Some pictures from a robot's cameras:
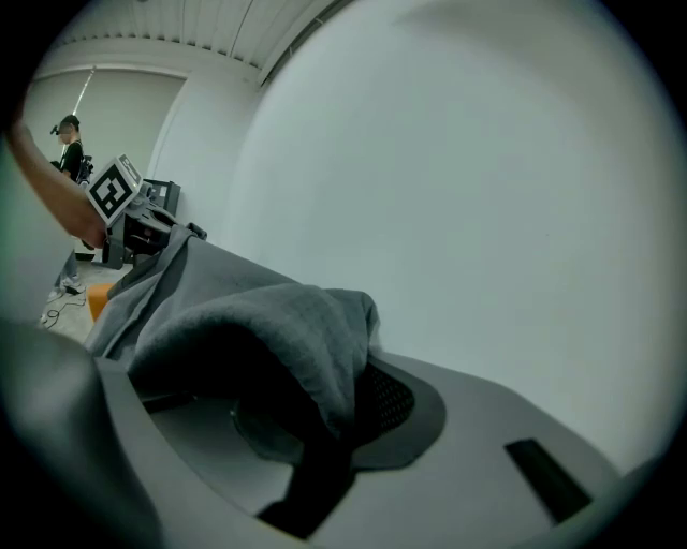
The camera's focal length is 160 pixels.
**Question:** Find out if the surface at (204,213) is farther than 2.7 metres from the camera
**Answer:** no

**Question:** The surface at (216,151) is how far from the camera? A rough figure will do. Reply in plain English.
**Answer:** Roughly 1.3 metres.

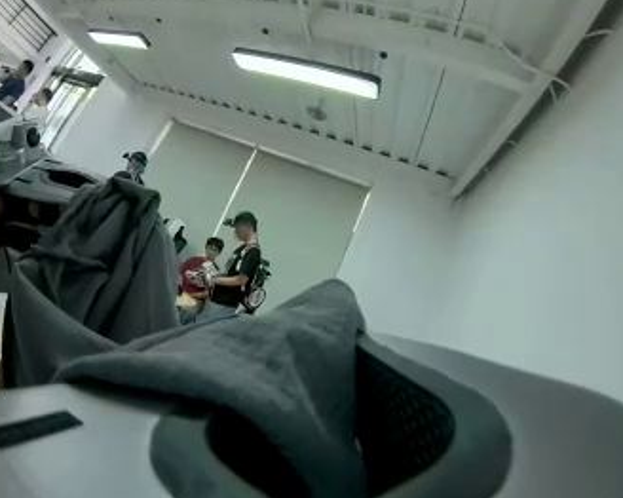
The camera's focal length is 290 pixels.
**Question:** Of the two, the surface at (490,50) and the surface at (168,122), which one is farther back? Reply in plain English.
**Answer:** The surface at (168,122) is the more distant one.

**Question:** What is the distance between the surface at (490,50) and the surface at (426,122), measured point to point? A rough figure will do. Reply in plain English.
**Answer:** They're about 1.0 metres apart.

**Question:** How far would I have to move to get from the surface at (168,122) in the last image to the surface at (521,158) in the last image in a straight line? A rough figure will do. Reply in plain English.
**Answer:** 4.2 metres or so.

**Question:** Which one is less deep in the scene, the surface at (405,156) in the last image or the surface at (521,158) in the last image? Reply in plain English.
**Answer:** The surface at (521,158) in the last image is closer.

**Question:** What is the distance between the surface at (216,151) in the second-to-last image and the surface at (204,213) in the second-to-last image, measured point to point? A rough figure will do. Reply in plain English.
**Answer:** Approximately 0.8 metres.

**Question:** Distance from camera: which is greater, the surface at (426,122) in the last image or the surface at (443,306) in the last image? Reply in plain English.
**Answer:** The surface at (443,306) in the last image.

